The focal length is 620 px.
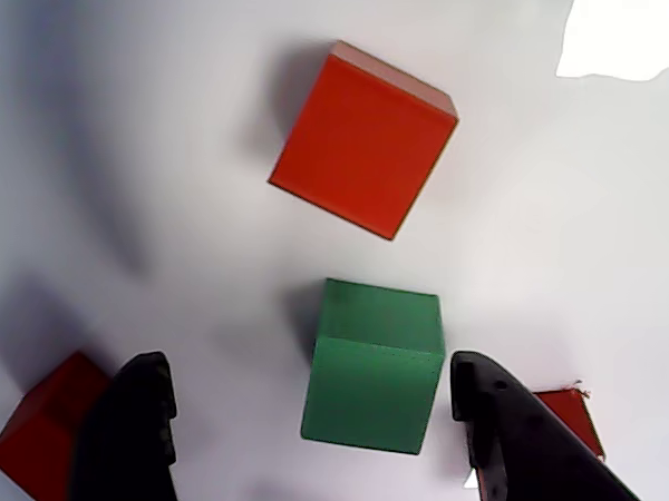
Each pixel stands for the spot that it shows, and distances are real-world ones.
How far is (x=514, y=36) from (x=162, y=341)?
88 mm

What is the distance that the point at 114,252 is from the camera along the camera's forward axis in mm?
112

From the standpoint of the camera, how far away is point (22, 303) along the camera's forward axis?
11.9 cm

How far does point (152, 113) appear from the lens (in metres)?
0.102

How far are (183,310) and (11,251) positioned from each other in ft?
0.141

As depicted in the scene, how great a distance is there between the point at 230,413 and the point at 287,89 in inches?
2.63

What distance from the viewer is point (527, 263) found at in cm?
10.6

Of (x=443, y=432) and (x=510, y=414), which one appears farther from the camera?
(x=443, y=432)

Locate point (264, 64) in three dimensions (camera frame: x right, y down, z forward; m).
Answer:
(-0.012, -0.031, 0.098)

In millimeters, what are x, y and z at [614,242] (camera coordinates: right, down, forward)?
(51, -1, 103)

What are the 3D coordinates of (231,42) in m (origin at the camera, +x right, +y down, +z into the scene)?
(-0.018, -0.035, 0.097)

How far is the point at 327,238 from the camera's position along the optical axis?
0.353 ft

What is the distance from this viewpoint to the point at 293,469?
0.127 m

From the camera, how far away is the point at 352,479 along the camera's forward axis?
0.416 ft

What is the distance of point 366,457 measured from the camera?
12.4 cm

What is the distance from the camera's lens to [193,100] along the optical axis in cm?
10.1

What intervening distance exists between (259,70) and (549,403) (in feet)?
0.275

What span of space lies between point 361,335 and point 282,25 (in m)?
0.053

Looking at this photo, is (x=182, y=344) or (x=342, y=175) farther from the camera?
(x=182, y=344)

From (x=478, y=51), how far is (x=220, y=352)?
74 mm
